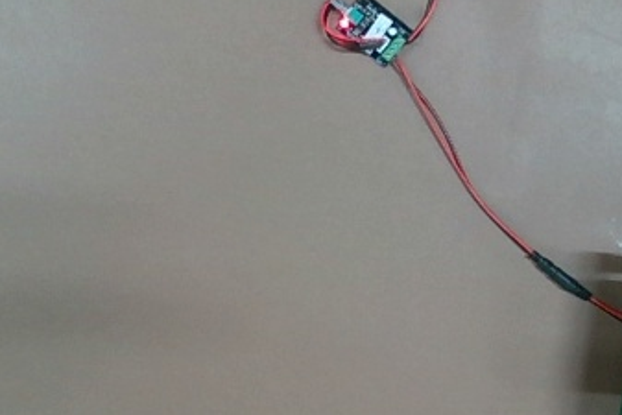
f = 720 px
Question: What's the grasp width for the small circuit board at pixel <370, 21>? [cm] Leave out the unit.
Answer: 3.3

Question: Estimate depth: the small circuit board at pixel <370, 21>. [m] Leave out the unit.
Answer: 0.542

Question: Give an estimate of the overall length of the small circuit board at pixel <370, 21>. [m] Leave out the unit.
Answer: 0.050

